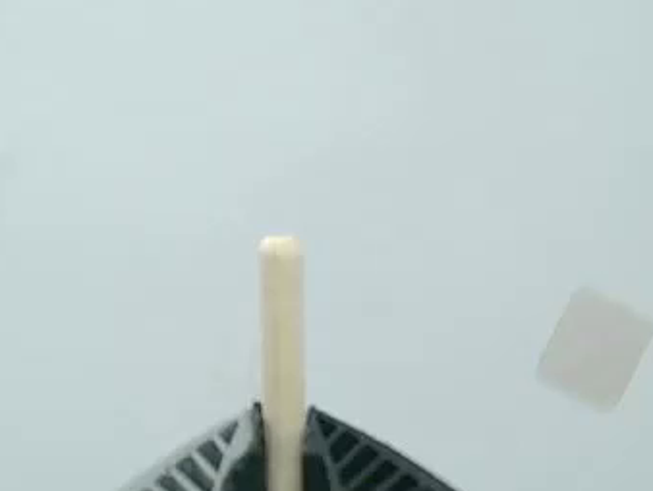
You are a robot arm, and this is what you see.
Input: The point at (6,122) is how far from the camera in centimetres? A rough figure will do.
Output: 49
Input: Estimate the distance between the camera and the point at (580,306). Measure in centimetres. A rough figure will do.
Output: 51
Input: Is the point at (511,462) more than 100 cm from where the picture was taken? Reply YES or NO.
Output: NO.
Input: how far is it the point at (6,122) to the point at (371,180)
Measure in centimetres. A rough figure will do.
Output: 20
Input: The point at (371,180): less than 29 cm from camera? Reply YES or NO.
Output: NO.
